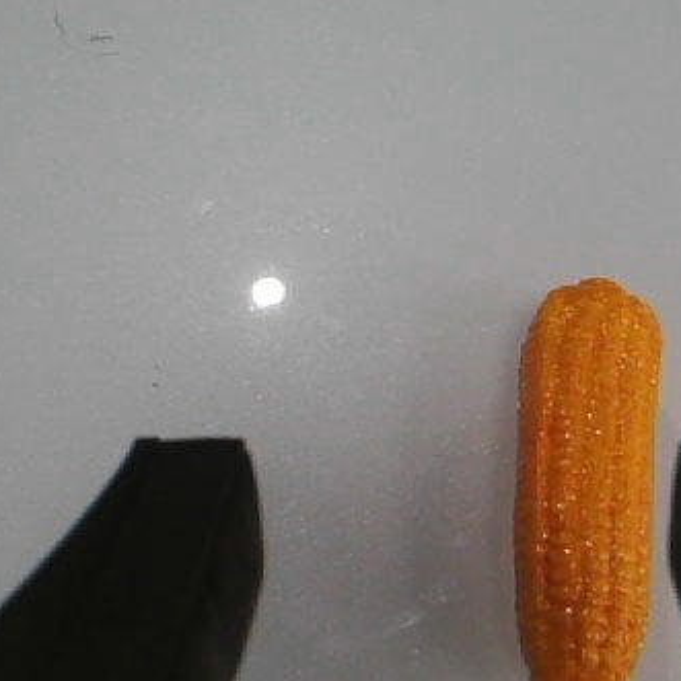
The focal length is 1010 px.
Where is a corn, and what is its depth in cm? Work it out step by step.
Position in the image: (593, 354)
Edges: (517, 503), (652, 509)
Size in the image = sqrt((652 - 517)^2 + (509 - 503)^2) = 135 px
Real size: about 4.0 cm
Distance from the camera = focal length * real size / size in the image = 1010 * 4.0 / 135 = 29.9 cm
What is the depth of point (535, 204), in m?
0.404
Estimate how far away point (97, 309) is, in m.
0.372
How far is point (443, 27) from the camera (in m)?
0.460
